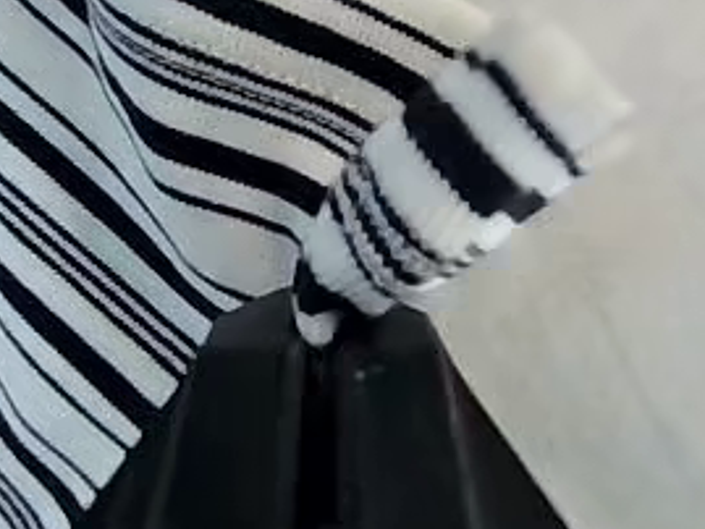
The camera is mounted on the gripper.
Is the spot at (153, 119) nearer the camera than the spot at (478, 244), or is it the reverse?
spot at (478, 244)

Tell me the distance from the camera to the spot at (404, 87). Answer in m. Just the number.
0.102

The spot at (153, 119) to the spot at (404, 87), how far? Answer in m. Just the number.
0.038

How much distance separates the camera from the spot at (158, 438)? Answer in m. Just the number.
0.066

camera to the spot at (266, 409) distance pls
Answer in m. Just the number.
0.066

